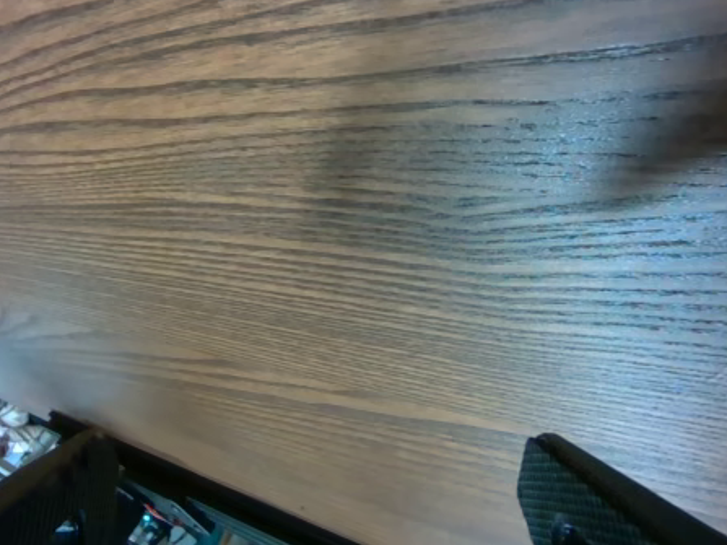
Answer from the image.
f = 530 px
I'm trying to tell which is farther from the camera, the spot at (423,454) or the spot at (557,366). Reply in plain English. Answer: Of the spot at (423,454) and the spot at (557,366), the more distant from the viewpoint is the spot at (423,454).
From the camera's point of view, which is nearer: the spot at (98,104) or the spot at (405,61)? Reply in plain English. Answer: The nearer to the camera, of the spot at (98,104) and the spot at (405,61), is the spot at (405,61).
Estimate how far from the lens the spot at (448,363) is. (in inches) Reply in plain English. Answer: The spot at (448,363) is at a depth of 6.5 inches.
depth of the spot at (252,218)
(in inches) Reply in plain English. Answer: Looking through the camera, the spot at (252,218) is about 6.1 inches away.
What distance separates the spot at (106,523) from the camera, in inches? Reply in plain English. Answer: The depth of the spot at (106,523) is 3.5 inches.
